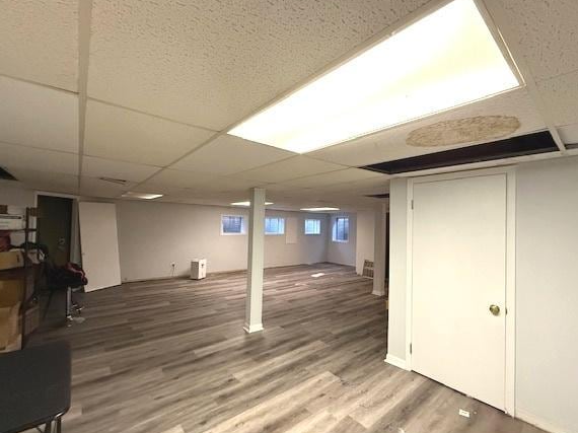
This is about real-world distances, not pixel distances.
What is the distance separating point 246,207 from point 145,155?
20.1 ft

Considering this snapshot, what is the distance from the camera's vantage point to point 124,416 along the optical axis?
2.05 meters

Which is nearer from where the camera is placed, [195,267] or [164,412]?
[164,412]

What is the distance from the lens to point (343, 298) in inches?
218

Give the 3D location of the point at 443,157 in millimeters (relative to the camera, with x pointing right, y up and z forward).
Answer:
(1383, 522, 2281)

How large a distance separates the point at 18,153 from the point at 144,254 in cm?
517

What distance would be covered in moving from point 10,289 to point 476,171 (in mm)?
4844

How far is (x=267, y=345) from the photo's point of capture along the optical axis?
3.32 metres

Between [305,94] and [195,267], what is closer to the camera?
[305,94]

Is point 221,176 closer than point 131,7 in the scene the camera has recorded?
No

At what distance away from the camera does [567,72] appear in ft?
2.82

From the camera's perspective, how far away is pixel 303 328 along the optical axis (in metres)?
3.91

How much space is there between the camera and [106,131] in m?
1.57

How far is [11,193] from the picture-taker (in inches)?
159

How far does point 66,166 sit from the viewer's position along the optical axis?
264 centimetres

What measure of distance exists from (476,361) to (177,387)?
9.15 feet

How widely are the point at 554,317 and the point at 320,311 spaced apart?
3.24 m

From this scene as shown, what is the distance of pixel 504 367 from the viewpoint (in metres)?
2.16

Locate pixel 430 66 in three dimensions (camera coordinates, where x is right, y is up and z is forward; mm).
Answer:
(540, 570, 979)

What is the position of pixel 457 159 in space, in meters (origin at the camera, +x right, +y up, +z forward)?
(1.51, 0.50, 2.27)

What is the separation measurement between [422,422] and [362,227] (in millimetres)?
6386

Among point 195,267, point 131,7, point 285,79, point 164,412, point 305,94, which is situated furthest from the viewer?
point 195,267

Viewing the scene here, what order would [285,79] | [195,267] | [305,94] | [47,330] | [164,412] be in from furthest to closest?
[195,267] → [47,330] → [164,412] → [305,94] → [285,79]
